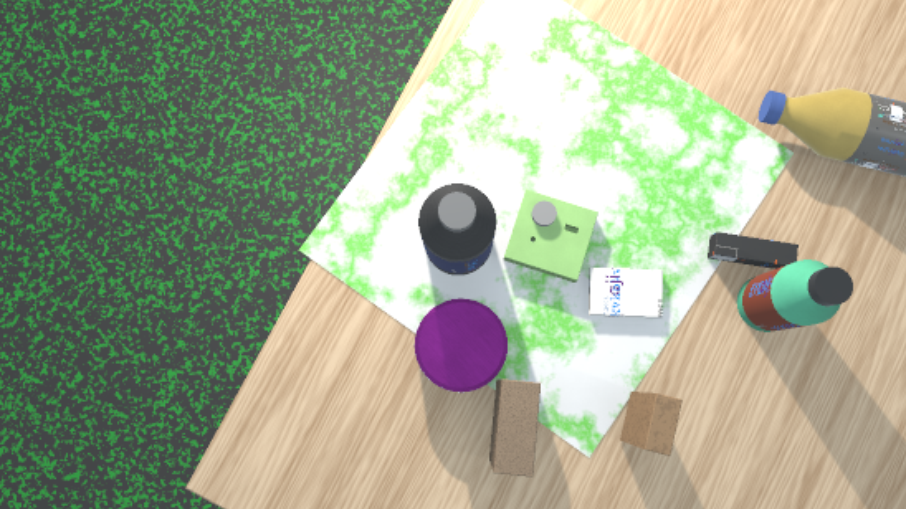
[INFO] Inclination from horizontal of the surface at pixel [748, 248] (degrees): 0
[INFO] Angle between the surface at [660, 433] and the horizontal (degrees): 0
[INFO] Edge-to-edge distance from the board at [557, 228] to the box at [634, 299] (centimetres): 0.9
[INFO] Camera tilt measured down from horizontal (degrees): 80
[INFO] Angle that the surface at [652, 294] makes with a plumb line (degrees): 90
